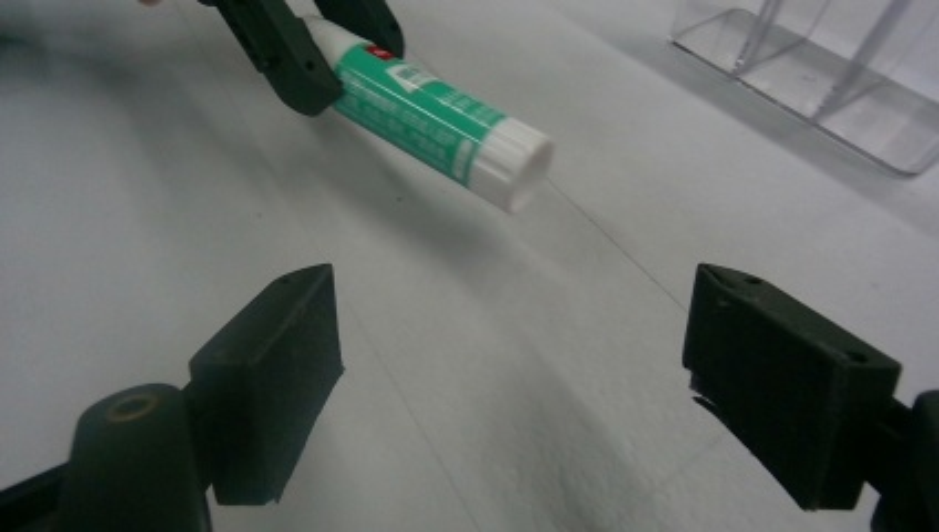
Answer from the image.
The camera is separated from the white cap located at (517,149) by 13.5 centimeters.
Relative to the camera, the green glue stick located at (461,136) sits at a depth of 13.8 centimeters.
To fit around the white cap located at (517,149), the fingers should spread 2.1 centimeters.
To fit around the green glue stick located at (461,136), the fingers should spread 2.3 centimeters.
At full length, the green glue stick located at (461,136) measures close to 7.3 centimeters.
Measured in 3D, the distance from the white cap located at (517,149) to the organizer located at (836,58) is 15.1 centimeters.
